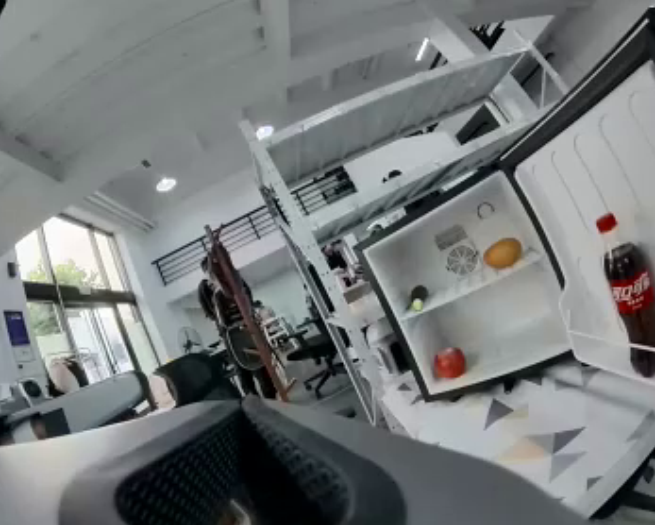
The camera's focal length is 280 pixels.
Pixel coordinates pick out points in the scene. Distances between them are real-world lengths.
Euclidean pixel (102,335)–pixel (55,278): 1.37 m.
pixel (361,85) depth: 5.47 m.
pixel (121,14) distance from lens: 0.94 m.
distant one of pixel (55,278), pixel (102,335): Pixel (102,335).
